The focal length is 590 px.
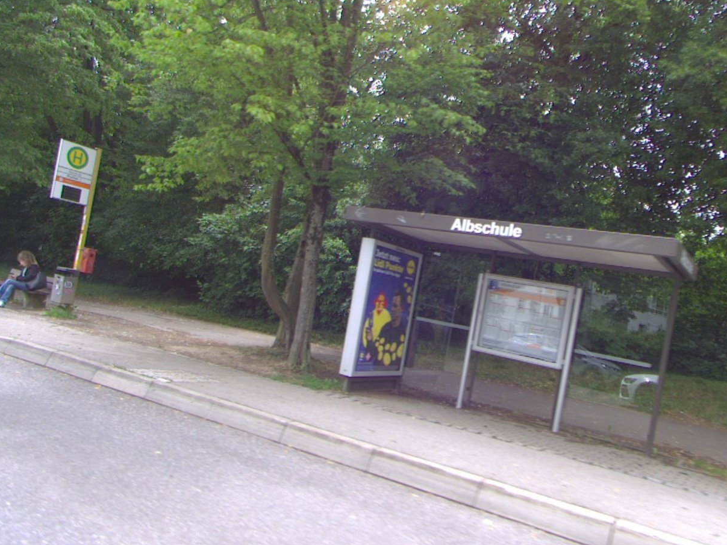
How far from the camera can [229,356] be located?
1045 cm

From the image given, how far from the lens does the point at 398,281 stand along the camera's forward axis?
29.2 ft

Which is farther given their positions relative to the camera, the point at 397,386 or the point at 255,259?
the point at 255,259

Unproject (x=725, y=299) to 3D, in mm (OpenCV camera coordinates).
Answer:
(11026, 782, 16945)

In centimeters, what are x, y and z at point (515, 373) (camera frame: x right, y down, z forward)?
(345, 220, 1310)

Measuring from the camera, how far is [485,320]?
8482 millimetres

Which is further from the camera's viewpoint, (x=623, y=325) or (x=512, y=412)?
(x=623, y=325)

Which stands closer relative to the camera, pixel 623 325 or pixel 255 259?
pixel 623 325

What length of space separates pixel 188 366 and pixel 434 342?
8560mm

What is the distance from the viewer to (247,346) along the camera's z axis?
1277 centimetres

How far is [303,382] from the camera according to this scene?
8881mm

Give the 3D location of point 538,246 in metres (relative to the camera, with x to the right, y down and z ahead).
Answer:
(2.22, -0.32, 7.33)

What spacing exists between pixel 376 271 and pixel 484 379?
219 inches

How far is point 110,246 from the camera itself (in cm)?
2402

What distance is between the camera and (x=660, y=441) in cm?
784

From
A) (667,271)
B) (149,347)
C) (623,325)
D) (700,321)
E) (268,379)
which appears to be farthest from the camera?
(700,321)

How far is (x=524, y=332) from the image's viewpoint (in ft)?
26.6

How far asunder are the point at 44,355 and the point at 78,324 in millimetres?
4838

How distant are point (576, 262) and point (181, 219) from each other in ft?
54.1

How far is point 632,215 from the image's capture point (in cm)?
1293

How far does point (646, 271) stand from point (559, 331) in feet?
4.43

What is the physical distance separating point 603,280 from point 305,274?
26.2ft

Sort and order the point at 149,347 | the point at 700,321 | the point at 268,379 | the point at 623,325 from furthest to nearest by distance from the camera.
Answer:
the point at 700,321 > the point at 623,325 > the point at 149,347 > the point at 268,379
